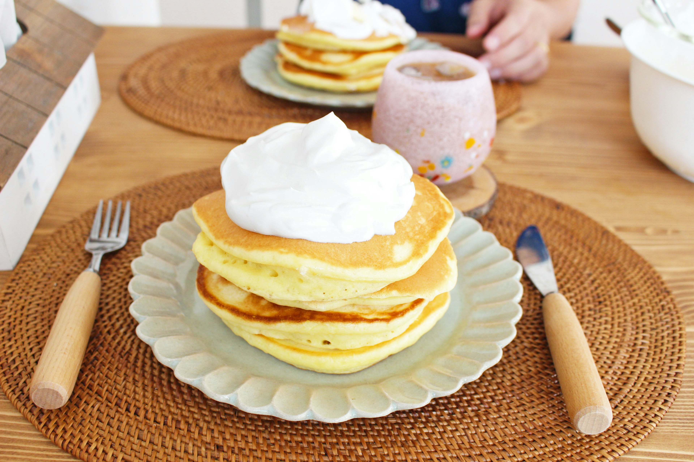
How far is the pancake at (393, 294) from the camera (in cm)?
69.1
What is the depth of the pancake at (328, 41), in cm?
97.2
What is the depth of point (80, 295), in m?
0.69
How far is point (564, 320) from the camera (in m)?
0.70
